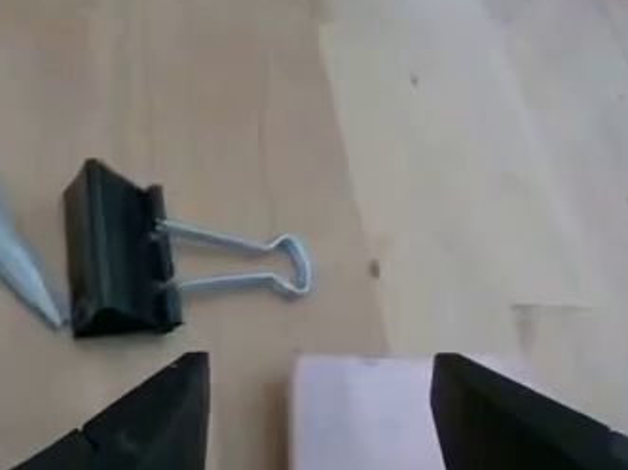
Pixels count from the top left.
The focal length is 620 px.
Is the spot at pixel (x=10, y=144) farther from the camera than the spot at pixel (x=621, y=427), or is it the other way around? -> The spot at pixel (x=621, y=427)
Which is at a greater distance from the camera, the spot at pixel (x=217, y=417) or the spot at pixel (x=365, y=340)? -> The spot at pixel (x=365, y=340)
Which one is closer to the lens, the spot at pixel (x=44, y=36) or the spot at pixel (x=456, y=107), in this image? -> The spot at pixel (x=44, y=36)
